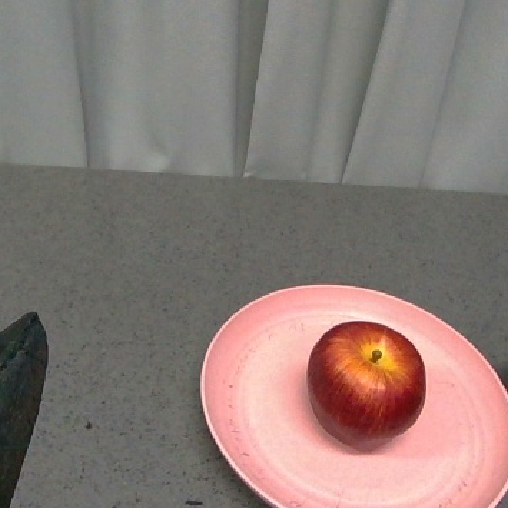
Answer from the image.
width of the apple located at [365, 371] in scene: 3.2 inches
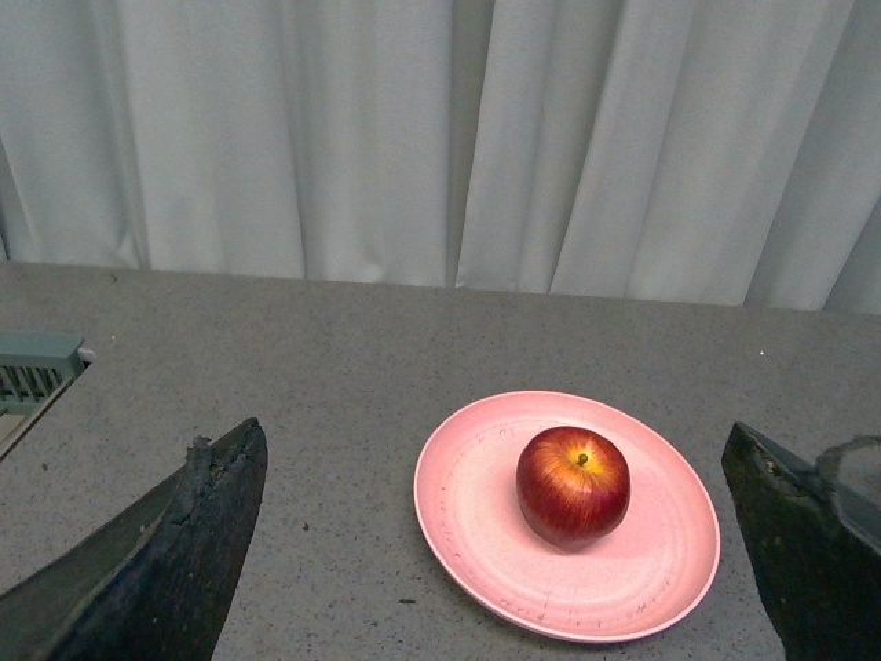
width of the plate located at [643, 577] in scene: 8.7 inches
